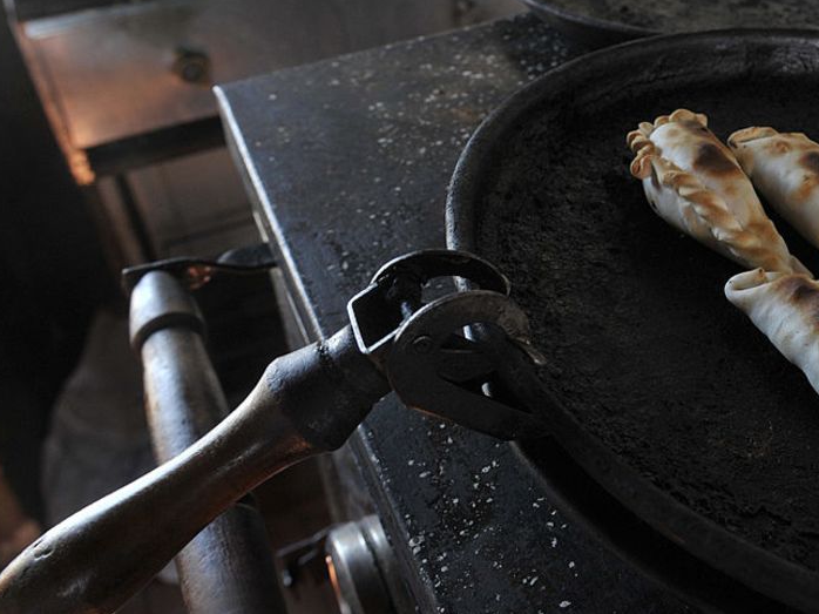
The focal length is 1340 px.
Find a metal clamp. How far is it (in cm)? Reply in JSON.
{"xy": [445, 342], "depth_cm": 54.7}
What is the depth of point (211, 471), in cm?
53.4
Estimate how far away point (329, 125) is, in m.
0.879
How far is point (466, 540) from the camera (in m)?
0.595
